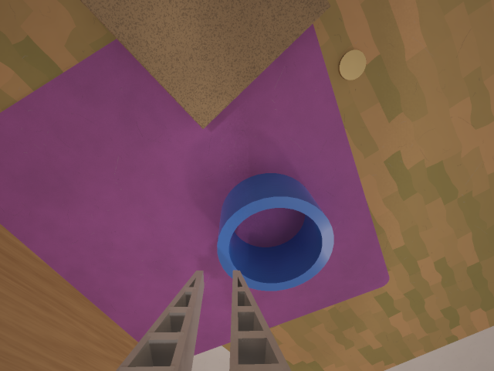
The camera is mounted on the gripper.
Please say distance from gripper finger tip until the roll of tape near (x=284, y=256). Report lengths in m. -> That's about 0.102m.
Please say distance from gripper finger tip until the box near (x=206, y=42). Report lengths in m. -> That's about 0.147m.
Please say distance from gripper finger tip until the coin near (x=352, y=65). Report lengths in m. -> That's about 0.183m.
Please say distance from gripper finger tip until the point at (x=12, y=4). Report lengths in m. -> That's about 0.227m.
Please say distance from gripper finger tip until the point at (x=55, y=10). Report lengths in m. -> That's about 0.209m.
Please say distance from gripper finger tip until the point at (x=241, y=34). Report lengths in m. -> That's about 0.152m.
